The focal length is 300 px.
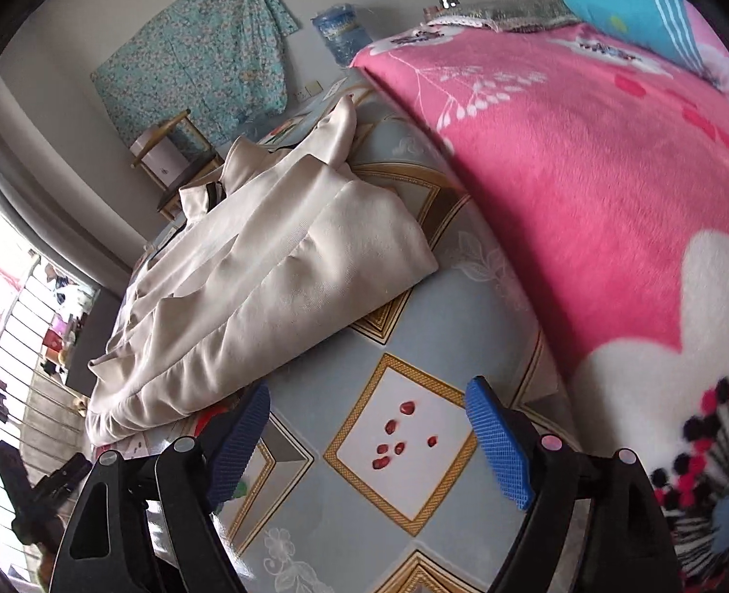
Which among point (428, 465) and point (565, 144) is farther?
point (565, 144)

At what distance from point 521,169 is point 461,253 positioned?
0.263 feet

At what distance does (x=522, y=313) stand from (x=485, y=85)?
0.827 ft

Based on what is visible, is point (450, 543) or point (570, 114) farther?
point (570, 114)

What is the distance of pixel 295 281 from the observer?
0.559ft

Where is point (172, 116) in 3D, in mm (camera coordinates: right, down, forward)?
(-1244, -1188, 1372)

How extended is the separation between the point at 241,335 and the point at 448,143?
23.6 centimetres

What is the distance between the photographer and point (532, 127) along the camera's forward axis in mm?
165

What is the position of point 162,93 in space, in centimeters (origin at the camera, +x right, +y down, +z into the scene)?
(-128.1, -131.4, 122.6)

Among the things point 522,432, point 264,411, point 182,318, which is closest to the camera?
point 522,432

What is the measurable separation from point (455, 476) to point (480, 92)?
0.316m

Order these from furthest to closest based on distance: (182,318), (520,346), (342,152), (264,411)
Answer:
(342,152), (182,318), (520,346), (264,411)

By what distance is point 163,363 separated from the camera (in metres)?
0.205

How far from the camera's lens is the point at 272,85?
1453 mm

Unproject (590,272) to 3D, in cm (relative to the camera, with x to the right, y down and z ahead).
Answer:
(11.4, -1.3, 11.9)

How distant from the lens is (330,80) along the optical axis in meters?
1.525

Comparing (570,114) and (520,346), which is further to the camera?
(570,114)

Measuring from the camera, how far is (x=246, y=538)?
0.122 m

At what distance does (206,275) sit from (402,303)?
218 millimetres

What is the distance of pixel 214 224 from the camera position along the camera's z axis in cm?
34.8

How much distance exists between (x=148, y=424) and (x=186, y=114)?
5.347 ft

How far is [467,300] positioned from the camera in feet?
0.471

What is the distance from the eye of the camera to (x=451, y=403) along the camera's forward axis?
0.402 feet
